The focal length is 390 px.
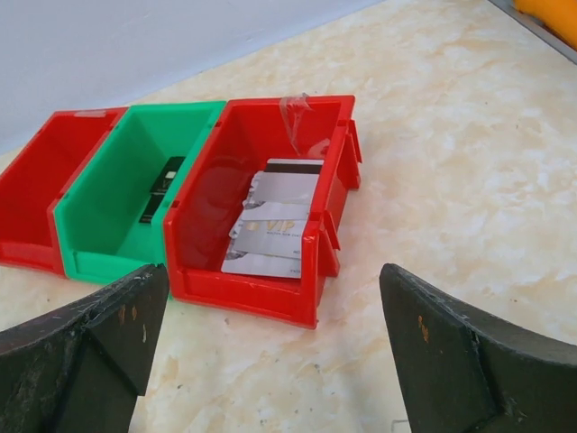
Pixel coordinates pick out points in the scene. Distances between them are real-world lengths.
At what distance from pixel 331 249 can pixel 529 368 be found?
210 millimetres

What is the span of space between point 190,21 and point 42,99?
0.254m

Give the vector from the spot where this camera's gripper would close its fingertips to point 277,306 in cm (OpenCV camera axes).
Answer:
(-0.1, 4.1, 12.3)

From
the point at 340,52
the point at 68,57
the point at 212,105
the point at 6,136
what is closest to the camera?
the point at 212,105

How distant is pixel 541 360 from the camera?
0.206 ft

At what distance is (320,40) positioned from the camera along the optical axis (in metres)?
0.533

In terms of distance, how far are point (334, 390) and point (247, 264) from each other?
123 millimetres

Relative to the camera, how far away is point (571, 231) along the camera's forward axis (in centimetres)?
28.4

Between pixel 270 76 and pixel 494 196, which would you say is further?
pixel 270 76

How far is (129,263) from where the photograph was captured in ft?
1.052

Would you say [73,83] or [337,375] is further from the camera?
[73,83]

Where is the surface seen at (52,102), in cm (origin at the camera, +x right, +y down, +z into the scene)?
(-35.7, -17.3, 57.9)

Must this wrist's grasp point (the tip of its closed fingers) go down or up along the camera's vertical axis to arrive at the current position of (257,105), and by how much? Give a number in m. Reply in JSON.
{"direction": "up", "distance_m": 0.119}

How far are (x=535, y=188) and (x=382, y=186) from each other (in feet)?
0.393

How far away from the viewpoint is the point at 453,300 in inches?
4.17

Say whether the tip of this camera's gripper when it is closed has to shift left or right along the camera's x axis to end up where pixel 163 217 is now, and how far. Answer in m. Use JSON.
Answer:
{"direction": "left", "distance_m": 0.087}

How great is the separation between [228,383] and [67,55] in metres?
0.504

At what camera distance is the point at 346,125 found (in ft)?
0.979

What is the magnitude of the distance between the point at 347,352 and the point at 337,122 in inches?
6.75

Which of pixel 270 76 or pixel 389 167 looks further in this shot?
pixel 270 76

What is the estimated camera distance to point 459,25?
46.6cm

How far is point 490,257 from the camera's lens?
11.35 inches

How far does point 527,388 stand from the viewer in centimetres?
6.2

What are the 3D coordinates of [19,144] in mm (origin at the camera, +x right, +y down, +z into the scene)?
(-430, -114, 608)

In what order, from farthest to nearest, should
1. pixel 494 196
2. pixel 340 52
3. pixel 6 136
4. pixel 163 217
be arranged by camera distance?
pixel 6 136 → pixel 340 52 → pixel 494 196 → pixel 163 217

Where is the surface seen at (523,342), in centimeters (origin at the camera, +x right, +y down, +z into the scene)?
(4.6, 2.5, 7.7)

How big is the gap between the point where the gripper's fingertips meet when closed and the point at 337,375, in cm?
15.4
